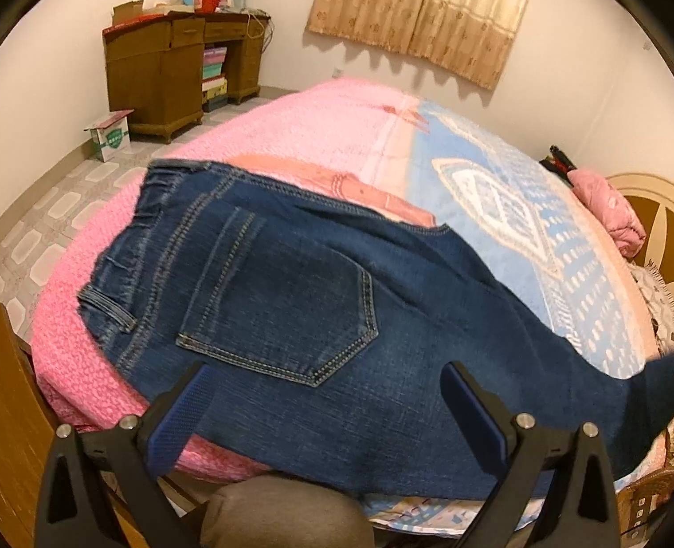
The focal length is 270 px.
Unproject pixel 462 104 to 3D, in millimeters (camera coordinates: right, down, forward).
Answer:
(1040, -1395, 1728)

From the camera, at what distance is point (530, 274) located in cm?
36.8

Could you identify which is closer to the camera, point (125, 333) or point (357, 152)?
point (125, 333)

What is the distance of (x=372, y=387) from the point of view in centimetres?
18.2

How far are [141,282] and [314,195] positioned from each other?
0.570 ft

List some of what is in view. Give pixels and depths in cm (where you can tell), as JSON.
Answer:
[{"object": "bed", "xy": [317, 130], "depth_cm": 41.3}, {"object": "desk", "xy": [166, 76], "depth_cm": 91.0}, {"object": "headboard", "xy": [658, 210]}, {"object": "jeans", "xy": [335, 321], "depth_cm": 19.9}, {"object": "waistband", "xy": [157, 232], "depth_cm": 17.4}]

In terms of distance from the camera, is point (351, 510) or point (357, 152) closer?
point (351, 510)

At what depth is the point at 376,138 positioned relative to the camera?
1.525 ft

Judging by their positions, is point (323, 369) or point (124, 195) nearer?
point (323, 369)

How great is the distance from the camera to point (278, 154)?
0.332 metres

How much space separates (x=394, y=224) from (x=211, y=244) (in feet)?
0.535

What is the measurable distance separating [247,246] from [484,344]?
22.9cm

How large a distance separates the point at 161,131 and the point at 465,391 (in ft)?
5.566

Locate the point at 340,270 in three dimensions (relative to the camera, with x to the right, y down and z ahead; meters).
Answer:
(0.002, -0.003, 0.205)

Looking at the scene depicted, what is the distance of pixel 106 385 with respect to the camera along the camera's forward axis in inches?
5.80

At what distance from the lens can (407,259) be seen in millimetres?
243

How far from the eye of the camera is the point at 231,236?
0.181m

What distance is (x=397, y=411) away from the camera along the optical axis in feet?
0.583
